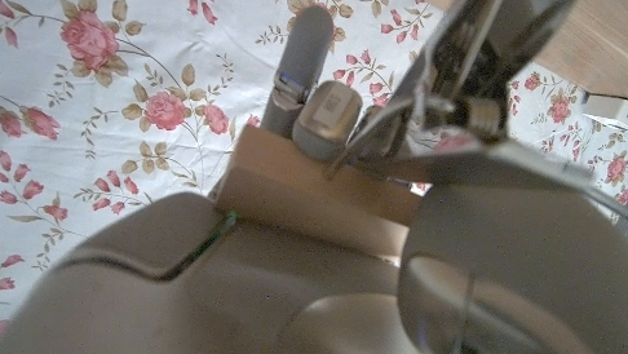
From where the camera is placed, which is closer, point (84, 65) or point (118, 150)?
point (84, 65)

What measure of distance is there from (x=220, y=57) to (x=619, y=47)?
561mm

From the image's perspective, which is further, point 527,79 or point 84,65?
point 527,79

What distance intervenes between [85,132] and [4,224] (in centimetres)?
16.2

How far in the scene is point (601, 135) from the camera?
0.69 m

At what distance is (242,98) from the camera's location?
0.44 metres

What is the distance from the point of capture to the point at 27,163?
1.342 feet

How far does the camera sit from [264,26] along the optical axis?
1.358ft

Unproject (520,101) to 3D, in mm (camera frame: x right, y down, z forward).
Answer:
(439, -148, 573)

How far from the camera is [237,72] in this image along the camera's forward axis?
16.79 inches

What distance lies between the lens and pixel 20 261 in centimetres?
44.8

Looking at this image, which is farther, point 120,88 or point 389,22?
point 389,22

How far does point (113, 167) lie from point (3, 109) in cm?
12.4

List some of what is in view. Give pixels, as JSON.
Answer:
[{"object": "hanger", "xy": [468, 53]}]

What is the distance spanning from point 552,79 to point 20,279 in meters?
1.01

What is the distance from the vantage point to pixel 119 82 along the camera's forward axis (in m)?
0.40

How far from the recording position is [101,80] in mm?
394

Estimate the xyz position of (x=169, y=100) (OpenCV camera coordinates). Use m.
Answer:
(-0.199, -0.100, 0.419)
